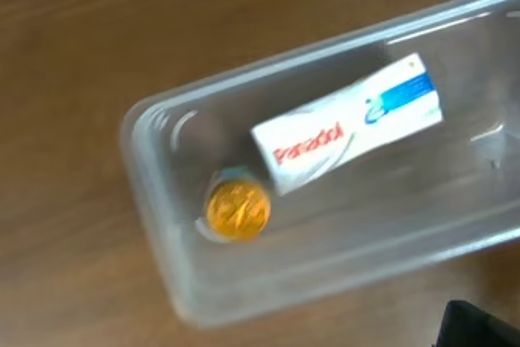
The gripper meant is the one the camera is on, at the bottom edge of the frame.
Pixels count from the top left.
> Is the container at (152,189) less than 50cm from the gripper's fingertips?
yes
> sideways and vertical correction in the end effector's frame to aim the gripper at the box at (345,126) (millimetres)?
right: 95, down: 56
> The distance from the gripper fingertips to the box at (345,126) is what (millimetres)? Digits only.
256
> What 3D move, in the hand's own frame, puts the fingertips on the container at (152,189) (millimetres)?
left: 35, down: 114, forward: 249
